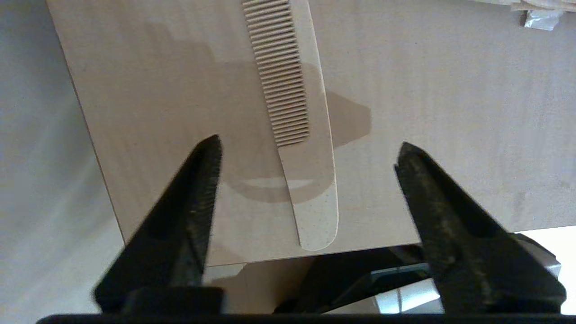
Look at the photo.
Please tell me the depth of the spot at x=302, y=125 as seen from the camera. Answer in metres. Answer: 0.140 metres.
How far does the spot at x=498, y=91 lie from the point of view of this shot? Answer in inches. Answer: 5.5 inches.
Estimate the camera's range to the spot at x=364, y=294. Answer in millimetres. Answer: 567 millimetres.
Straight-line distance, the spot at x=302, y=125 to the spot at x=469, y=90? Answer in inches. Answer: 3.3 inches.
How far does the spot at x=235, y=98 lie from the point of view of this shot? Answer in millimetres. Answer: 133 millimetres.
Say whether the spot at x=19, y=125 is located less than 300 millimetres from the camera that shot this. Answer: Yes.
